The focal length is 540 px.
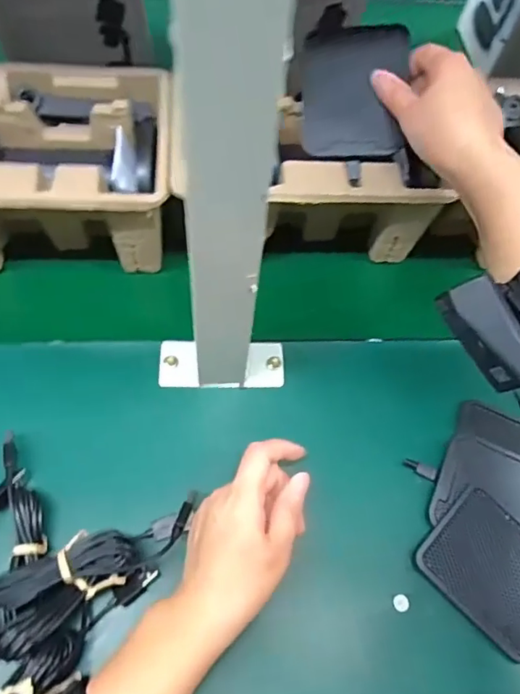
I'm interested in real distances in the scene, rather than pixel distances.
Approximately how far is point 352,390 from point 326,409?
0.095ft

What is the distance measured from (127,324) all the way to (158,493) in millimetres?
156

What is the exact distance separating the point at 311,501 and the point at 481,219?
246 millimetres

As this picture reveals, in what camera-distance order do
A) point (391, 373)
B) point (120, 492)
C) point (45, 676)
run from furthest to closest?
point (391, 373), point (120, 492), point (45, 676)

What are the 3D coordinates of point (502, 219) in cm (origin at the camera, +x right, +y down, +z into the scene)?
(15.3, -8.1, 33.9)

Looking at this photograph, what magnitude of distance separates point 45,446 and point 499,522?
0.34 m

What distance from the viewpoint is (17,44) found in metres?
0.53

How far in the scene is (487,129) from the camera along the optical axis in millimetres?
348

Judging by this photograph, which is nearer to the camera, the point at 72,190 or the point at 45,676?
the point at 45,676

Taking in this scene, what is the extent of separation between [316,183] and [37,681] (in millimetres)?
374

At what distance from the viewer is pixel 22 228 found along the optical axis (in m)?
0.44

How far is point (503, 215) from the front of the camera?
0.34 metres

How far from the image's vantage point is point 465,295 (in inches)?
12.59

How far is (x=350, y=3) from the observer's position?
1.796 ft

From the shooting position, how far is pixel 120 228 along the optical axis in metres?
0.43

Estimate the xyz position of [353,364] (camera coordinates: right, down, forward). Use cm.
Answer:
(8.4, 1.5, 48.2)

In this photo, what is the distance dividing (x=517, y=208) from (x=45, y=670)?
1.295 feet

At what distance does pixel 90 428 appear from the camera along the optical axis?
0.42 m

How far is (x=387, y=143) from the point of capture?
0.42 m

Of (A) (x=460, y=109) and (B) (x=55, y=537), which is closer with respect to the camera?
(A) (x=460, y=109)

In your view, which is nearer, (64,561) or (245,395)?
(64,561)

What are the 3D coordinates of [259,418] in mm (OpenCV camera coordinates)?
(0, 63, 474)

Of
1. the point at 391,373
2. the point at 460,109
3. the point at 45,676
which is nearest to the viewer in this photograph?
the point at 45,676
